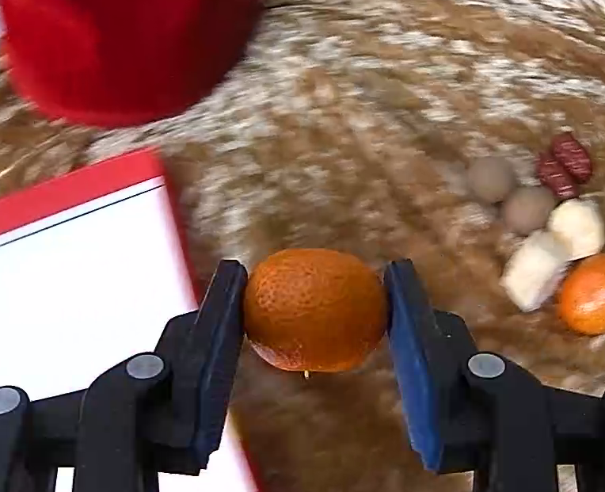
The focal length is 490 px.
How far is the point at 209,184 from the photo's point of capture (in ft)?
0.77

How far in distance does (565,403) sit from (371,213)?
0.15 metres

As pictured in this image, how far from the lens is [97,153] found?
0.851 feet

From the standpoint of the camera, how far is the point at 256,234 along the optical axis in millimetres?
221

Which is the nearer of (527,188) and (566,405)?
(566,405)

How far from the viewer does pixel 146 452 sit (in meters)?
0.07

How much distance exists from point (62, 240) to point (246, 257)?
3.93 inches

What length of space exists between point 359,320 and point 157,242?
0.15 m

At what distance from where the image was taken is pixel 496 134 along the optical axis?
231 mm

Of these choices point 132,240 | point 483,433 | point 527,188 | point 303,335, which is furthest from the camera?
point 132,240

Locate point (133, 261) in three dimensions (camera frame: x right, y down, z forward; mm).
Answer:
(-80, 10, 223)

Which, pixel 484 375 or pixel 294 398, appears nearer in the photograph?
pixel 484 375

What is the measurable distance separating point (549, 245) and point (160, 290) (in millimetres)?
171

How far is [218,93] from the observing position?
265 mm

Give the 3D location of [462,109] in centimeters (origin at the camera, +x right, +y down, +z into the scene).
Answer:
(8.3, -6.9, 23.7)

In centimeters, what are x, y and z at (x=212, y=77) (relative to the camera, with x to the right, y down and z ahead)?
(-5.1, -9.3, 25.7)

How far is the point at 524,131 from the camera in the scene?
22.9 cm

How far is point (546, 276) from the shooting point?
18.4cm

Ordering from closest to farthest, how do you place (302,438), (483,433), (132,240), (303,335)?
1. (483,433)
2. (303,335)
3. (302,438)
4. (132,240)

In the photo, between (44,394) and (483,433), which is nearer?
(483,433)

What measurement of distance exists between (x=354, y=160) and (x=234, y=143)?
6.2cm

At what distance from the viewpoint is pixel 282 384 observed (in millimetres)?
195

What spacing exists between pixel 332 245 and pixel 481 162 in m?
0.08
